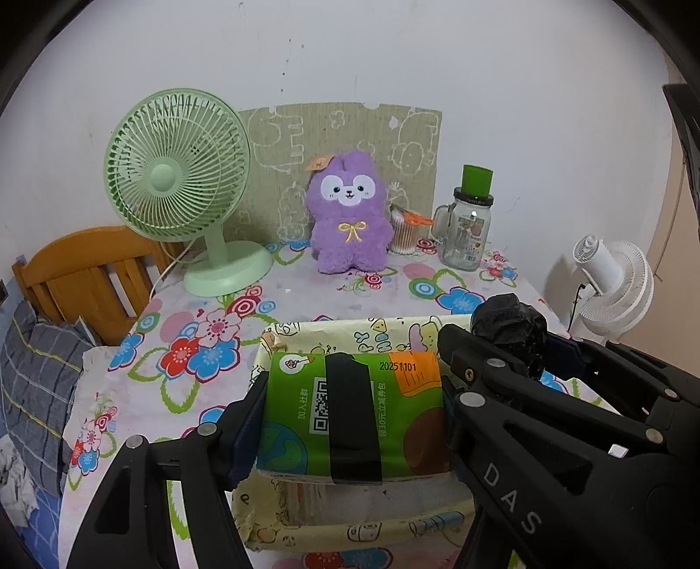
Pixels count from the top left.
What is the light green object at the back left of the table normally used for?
It is used to blow air and keep people cool.
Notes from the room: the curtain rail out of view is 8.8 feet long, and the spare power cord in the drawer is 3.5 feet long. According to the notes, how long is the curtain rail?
The curtain rail is 8.8 feet long.
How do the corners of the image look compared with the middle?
Darker, with black corners
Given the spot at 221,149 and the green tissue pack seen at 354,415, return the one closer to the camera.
The green tissue pack seen at 354,415.
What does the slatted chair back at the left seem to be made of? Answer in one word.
Wood
